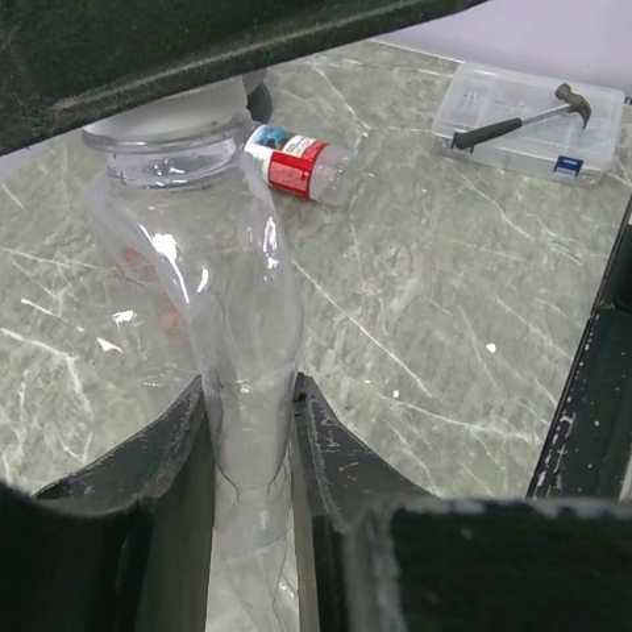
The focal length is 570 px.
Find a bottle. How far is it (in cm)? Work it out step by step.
Pixel: (306, 165)
Opposite edges: (292, 192), (309, 137)
Span in the image = √((309 − 292)² + (192 − 137)²) = 58 px
Physical span ≈ 6.5 cm
Depth = focal length × physical span ÷ span in the image = 570 × 6.5 ÷ 58 = 63.9 cm
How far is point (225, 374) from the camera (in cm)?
12.8
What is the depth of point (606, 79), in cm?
77.9
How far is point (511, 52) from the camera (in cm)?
81.4
